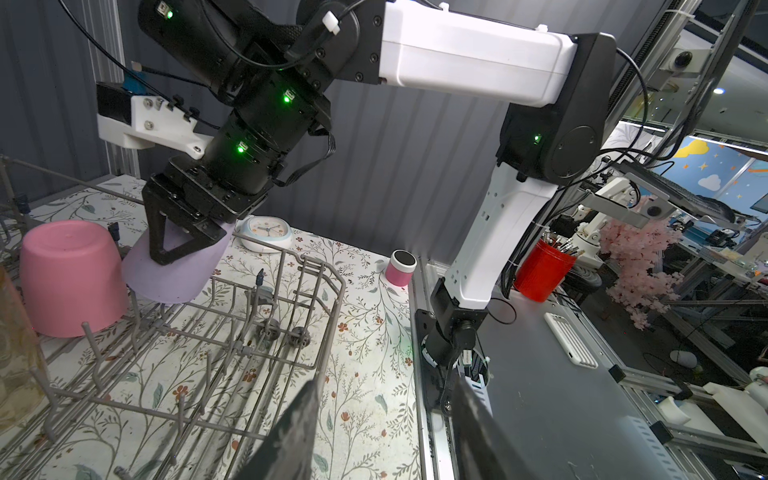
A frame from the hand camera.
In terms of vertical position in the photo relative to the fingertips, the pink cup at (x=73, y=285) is further up.
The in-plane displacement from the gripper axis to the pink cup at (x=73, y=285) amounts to 31.4 cm to the left and 7.4 cm down.
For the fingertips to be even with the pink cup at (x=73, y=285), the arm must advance 16.8 cm.
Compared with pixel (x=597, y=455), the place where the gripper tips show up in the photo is higher.
